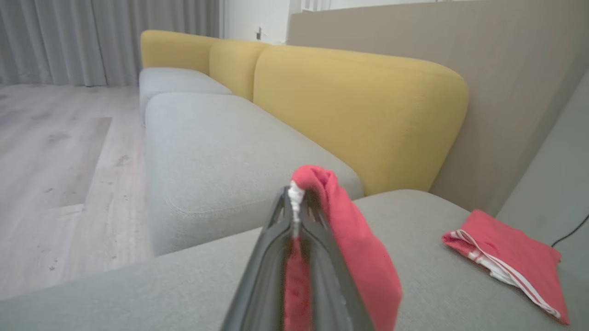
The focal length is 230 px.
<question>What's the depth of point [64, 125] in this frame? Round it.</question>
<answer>5 feet from the camera.</answer>
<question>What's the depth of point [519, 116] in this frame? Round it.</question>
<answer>2 feet from the camera.</answer>
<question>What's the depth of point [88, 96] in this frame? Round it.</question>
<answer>7 feet from the camera.</answer>
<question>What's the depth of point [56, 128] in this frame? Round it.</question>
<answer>5 feet from the camera.</answer>
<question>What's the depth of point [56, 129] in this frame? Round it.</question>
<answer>5 feet from the camera.</answer>
